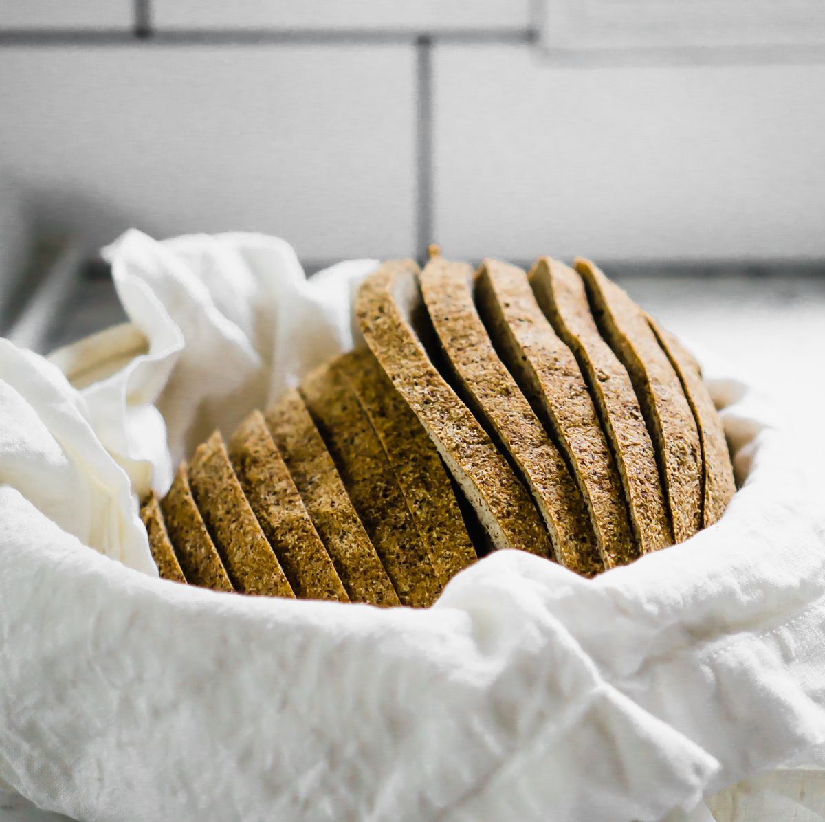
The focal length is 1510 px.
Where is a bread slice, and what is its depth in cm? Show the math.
Pixel: (557, 398)
Endpoints: (490, 260), (631, 559)
Size in pixels = √((631 - 490)² + (559 - 260)²) = 331 px
Real size ≈ 9.0 cm
Depth = focal length · real size / size in pixels = 1510 · 9.0 / 331 = 41.1 cm
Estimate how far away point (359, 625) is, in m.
0.341
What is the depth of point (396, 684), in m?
0.337
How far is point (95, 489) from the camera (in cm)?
43.1
